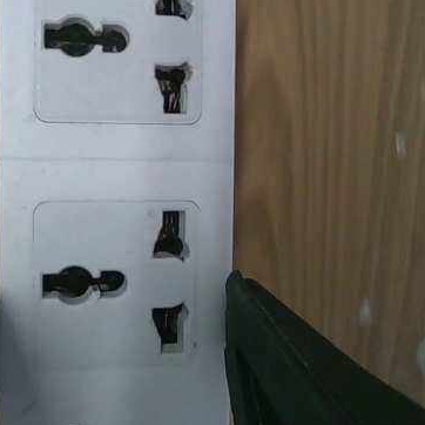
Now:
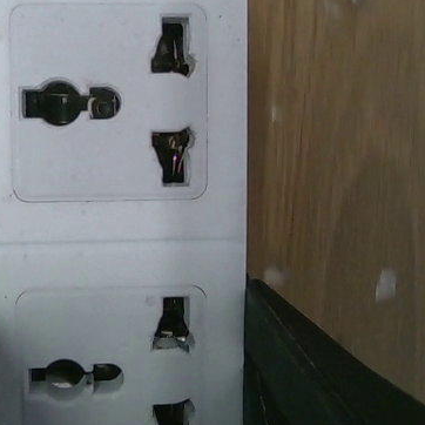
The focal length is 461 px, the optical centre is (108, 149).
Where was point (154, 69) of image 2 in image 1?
moved
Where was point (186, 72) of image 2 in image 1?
moved
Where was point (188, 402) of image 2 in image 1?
moved
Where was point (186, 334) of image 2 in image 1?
moved
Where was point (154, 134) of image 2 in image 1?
moved
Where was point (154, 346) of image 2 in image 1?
moved
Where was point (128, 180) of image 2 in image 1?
moved
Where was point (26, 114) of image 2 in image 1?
moved
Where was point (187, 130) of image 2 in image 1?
moved
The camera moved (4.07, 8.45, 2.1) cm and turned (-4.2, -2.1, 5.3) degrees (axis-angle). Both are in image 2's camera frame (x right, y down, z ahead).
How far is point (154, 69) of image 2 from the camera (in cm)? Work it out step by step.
Same point in image 1: it moved, so can't triangulate
Estimated depth ~ 8.2 cm
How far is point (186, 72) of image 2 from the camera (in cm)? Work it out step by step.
Same point in image 1: it moved, so can't triangulate
Estimated depth ~ 8.2 cm
